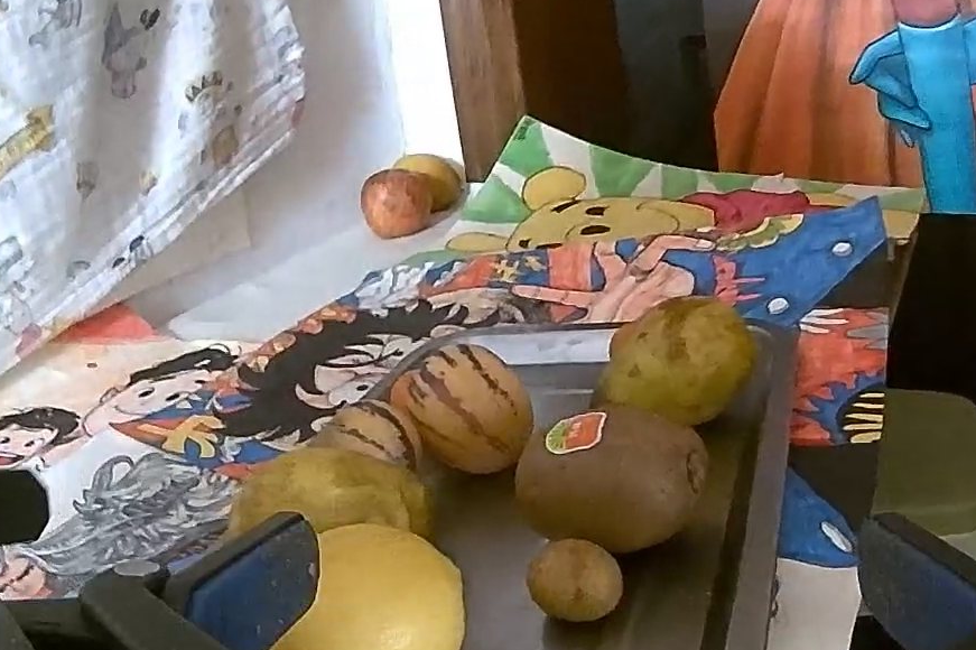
If the yellow round fruit at (x=382, y=635) had been mistakenly moved to exactly where the small brown fruit at (x=575, y=581) is, which way would it need to go back in the image, right or left?
Options: left | right
Answer:
left
If the small brown fruit at (x=575, y=581) were knocked directly away from the yellow round fruit at (x=382, y=635), would it slide toward the right or left edge of the picture?
Options: right | left
Answer:
right
